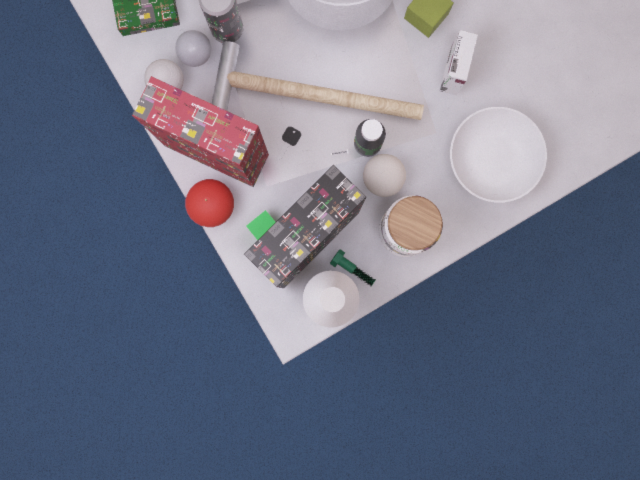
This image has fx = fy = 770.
Between pixel (343,188) and the key at (289,139), what's closest to the camera?
A. the key at (289,139)
B. pixel (343,188)
B.
Could you figure out which of pixel (349,322) and pixel (83,207) is farther away?
A. pixel (349,322)
B. pixel (83,207)
B.
Checking: how far is the ball at (193,48) from my camera right now?
A. 1.89m
B. 1.19m
C. 0.48m
D. 0.75m
B.
Report the depth value at the can at (223,19).
A. 1.72m
B. 1.14m
B.
What's the depth of the bolt at (351,267) in this frame?
A. 2.65m
B. 1.79m
C. 0.81m
D. 1.20m
D.
